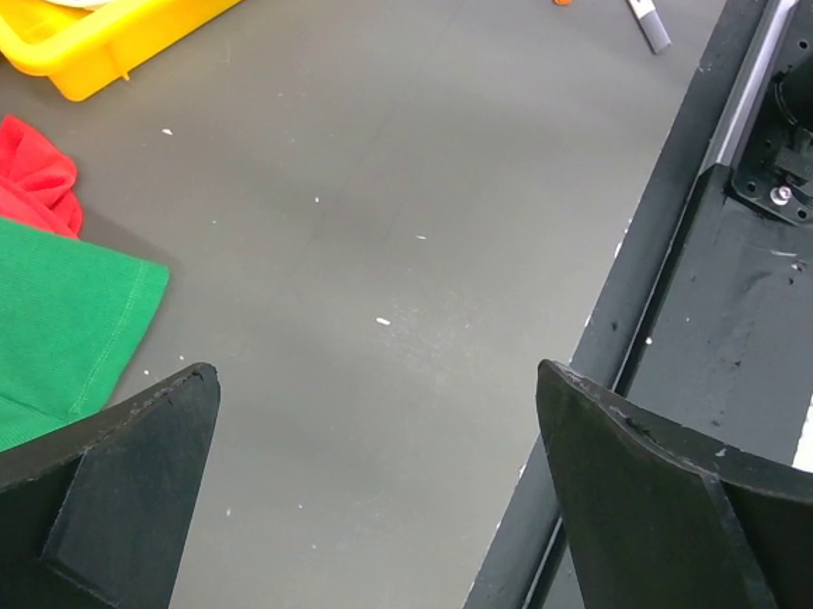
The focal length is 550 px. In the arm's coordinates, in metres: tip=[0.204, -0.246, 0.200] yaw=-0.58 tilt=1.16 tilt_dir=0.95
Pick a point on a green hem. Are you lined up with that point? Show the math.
Green hem: pixel (13, 320)
Where the gripper would land if lowered straight down: (345, 423)
Gap right in the picture ≈ -0.164 m
Gap up in the picture ≈ 0.042 m
Picture right, in the arm's axes = (cos(yaw), sin(yaw)) = (cos(-0.58), sin(-0.58)) = (0.836, -0.548)
Picture up, in the arm's axes = (-sin(yaw), cos(yaw)) = (0.548, 0.836)
Move = gap right × picture right + gap up × picture up = -0.164 × (0.836, -0.548) + 0.042 × (0.548, 0.836) = (-0.114, 0.125) m
Target = tip + move = (0.204, -0.246) + (-0.114, 0.125) = (0.090, -0.121) m
Distance to move = √((-0.114)² + 0.125²) = 0.169 m
Lined up (within 0.02 m)? 0.169 ≥ 0.02, so no
